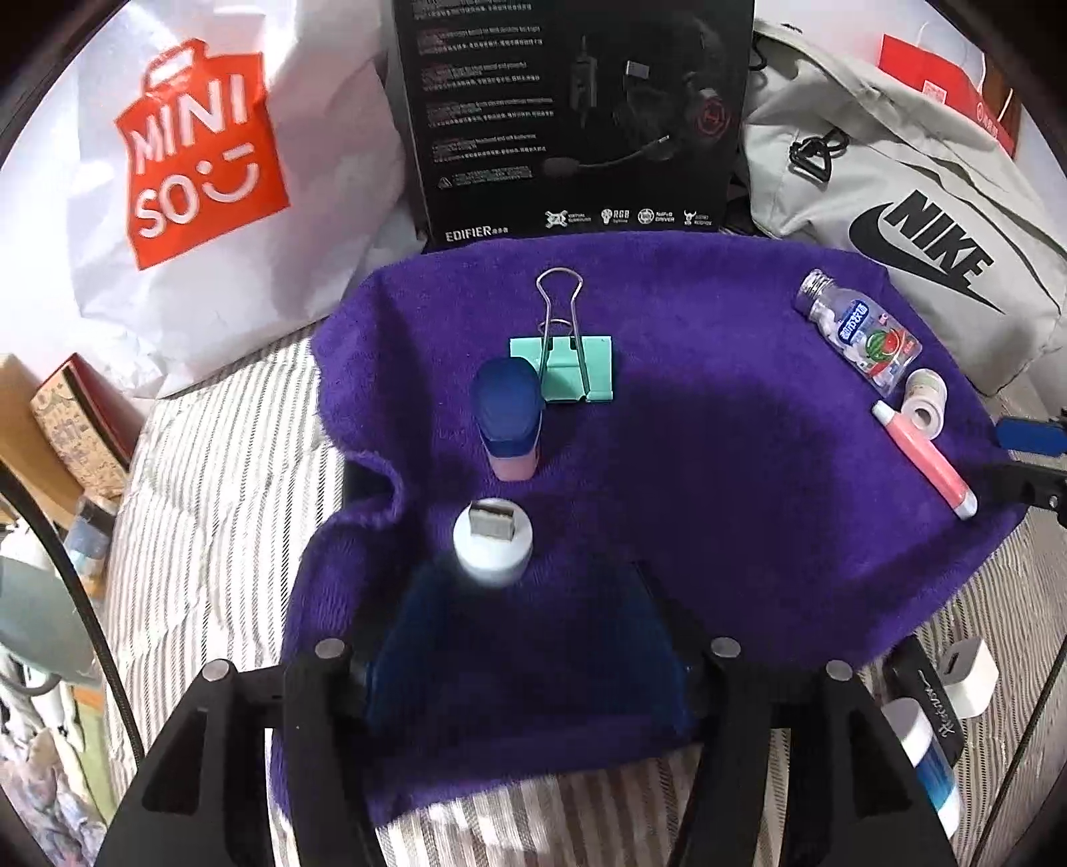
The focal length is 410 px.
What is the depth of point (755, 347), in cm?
18.3
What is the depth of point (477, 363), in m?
0.179
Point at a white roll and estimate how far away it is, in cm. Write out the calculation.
Location: (491, 561)
Edge pixels: (453, 542), (531, 542)
Apparent size = 531 - 453 = 78 px
Real size ≈ 2.2 cm
Distance from the camera = focal length * real size / apparent size = 410 * 2.2 / 78 = 11.6 cm
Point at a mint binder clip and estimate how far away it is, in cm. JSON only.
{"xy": [572, 365], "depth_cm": 16.0}
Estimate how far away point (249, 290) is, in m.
0.156
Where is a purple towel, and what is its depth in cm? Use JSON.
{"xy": [739, 465], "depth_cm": 14.9}
